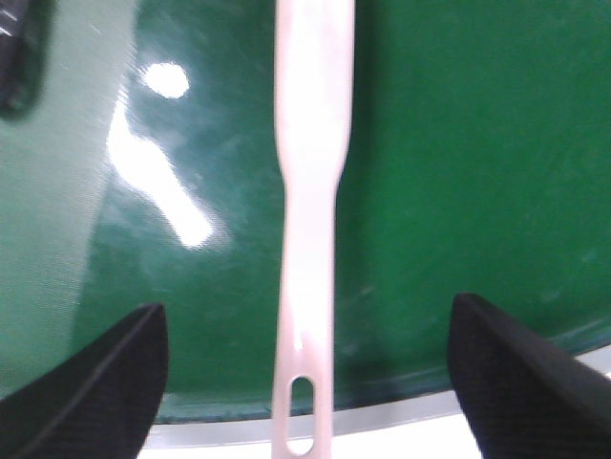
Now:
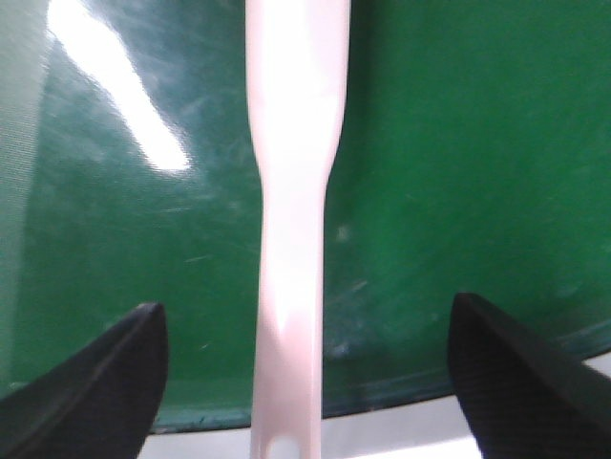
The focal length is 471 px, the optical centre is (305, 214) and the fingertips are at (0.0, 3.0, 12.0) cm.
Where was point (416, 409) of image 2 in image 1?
[417, 402]
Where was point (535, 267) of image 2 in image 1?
[520, 274]
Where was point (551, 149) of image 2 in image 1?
[525, 174]
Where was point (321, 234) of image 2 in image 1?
[332, 233]
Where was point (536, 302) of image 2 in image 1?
[524, 306]
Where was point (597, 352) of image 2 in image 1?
[584, 352]
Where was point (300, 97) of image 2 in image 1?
[315, 120]
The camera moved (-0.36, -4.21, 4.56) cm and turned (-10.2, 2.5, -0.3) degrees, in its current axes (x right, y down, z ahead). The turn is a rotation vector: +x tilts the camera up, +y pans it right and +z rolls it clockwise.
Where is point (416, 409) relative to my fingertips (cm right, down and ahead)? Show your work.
Match in image 1: (417, 402)
Lens distortion: small
Without the rotation = (417, 402) rotated by (10.2, -2.5, 0.3) degrees = (390, 310)
Parallax in y = 310 - 409 = -99 px
Pixels from centre = 310 - 214 = 96 px
Depth = (focal length · move down - pixels from centre · move ahead) / parallax = (471 · (-4.21) - 96 · 4.56) / (-99) = (-1982.91 - 437.76) / (-99) = -2420.67 / (-99) = 24.5 cm
Right of the camera = (x - centre x) · depth / focal length = (416 - 305) · 24.5 / 471 = 5.8 cm
Down from the camera = (y - centre y) · depth / focal length = (409 - 214) · 24.5 / 471 = 10.1 cm
Offset = (right, down, depth) - fingertips = (5.8, 10.1, 24.5) - (0.0, 3.0, 12.0) = (5.8, 7.1, 12.5) cm
Between the fingers? no
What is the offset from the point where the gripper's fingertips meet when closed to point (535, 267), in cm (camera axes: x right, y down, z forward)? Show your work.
Match in image 1: (520, 274)
Lens distortion: small
Without the rotation = (520, 274) rotated by (10.2, -2.5, 0.3) degrees = (494, 191)
Parallax in y = 191 - 267 = -76 px
Pixels from centre = 191 - 214 = -23 px
Depth = (focal length · move down - pixels from centre · move ahead) / parallax = (471 · (-4.21) - (-23) · 4.56) / (-76) = (-1982.91 - (-104.88)) / (-76) = -1878.03 / (-76) = 24.7 cm
Right of the camera ≈ 11.9 cm
Down from the camera ≈ 2.8 cm
Offset = (right, down, depth) - fingertips = (11.9, 2.8, 24.7) - (0.0, 3.0, 12.0) = (11.9, -0.2, 12.7) cm
Between the fingers? no
